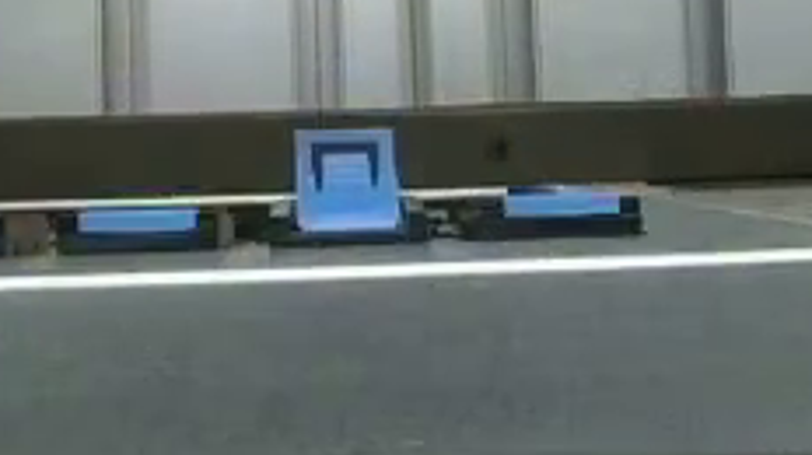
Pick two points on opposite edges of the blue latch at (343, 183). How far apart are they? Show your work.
Physical size ≈ 1.1 cm
Edges: (295, 183), (397, 183)
Size in the image = 397 - 295 = 102 px
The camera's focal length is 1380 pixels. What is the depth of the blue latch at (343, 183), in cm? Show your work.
Distance from the camera = focal length × physical size / size in the image = 1380 × 1.1 / 102 = 14.9 cm
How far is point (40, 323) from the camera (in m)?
0.110
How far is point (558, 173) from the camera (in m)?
0.269
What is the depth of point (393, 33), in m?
0.284
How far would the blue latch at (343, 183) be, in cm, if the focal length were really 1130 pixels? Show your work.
Distance from the camera = focal length × physical size / size in the image = 1130 × 1.1 / 102 = 12.2 cm
